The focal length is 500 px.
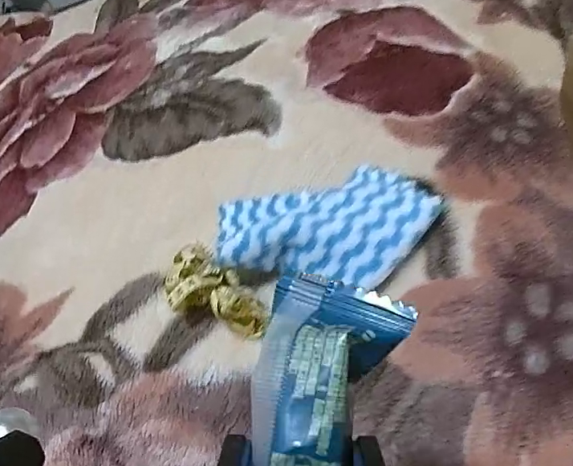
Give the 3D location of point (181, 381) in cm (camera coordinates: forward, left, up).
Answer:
(30.0, 6.7, -9.3)

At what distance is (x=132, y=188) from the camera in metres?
0.48

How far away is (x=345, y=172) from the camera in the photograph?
1.201 ft

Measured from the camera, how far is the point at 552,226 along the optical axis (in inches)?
11.18

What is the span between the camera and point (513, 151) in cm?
34.3

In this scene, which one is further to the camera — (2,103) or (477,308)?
(2,103)

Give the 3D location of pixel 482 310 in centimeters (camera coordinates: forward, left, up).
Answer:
(26.1, -11.1, -4.0)

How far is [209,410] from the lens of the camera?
28.6cm

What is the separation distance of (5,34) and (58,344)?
3.391 ft

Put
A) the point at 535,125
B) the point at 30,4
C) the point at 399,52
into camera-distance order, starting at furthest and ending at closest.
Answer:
the point at 30,4 → the point at 399,52 → the point at 535,125

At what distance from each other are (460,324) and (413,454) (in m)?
0.08

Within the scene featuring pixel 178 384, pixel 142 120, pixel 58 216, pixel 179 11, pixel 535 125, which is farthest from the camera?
pixel 179 11

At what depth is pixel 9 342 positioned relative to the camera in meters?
0.39

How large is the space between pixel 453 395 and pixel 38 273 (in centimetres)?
40.9

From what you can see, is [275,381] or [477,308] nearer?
[275,381]

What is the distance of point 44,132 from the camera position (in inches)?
27.40

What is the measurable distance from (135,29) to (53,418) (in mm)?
761

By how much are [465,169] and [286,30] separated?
1.173 ft

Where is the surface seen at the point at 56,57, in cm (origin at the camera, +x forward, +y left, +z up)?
(89.4, 46.1, 38.0)

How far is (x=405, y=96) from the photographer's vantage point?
0.41 m

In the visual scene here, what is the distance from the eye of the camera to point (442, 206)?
320 millimetres

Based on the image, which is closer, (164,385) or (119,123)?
(164,385)

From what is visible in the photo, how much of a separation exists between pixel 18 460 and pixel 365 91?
38.9 centimetres
